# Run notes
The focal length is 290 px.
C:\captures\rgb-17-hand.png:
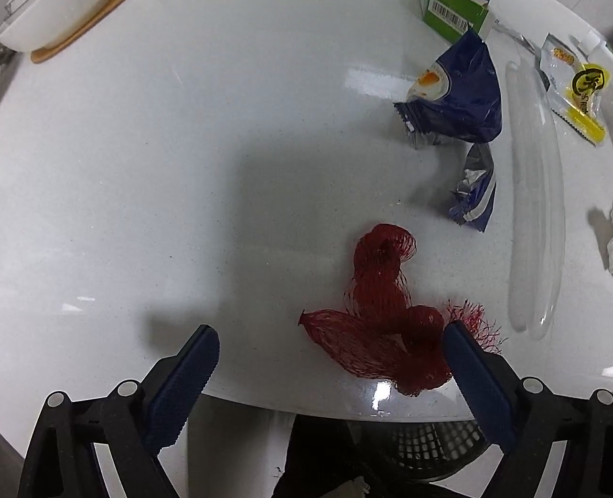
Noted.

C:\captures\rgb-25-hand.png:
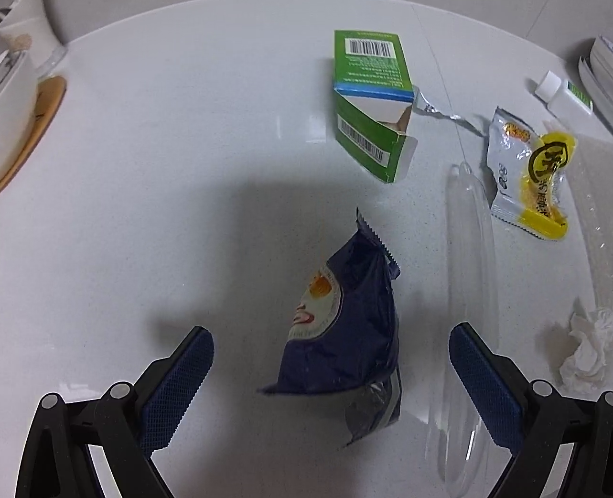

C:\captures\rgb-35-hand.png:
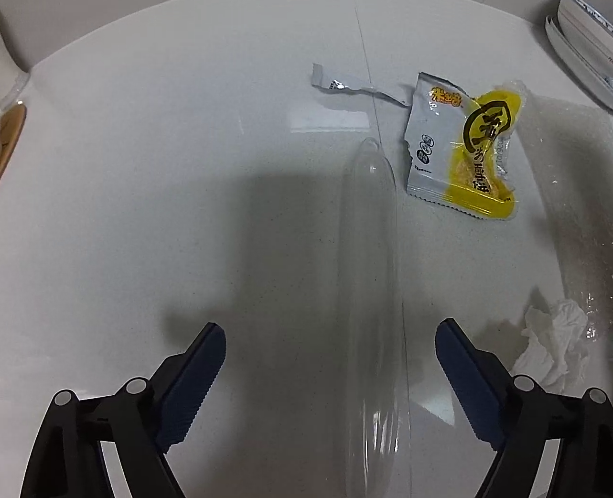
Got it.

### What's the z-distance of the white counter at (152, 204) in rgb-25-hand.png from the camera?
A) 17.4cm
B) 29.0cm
A

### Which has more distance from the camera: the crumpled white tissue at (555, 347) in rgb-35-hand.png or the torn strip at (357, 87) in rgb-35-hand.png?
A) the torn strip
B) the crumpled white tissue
A

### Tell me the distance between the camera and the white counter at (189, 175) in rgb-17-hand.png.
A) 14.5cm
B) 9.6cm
A

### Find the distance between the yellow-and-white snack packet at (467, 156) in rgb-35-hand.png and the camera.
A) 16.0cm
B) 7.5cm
A

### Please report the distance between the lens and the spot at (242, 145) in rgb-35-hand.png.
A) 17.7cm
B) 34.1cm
A

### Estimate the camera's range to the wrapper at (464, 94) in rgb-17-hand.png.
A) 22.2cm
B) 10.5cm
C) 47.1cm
B

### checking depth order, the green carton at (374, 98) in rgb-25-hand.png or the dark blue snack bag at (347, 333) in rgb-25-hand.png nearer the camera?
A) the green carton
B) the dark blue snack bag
B

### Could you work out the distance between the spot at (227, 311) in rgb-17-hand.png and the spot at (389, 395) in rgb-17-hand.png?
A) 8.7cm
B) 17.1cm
A

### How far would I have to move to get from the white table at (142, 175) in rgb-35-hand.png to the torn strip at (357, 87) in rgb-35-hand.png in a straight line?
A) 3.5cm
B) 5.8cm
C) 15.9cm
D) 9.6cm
C

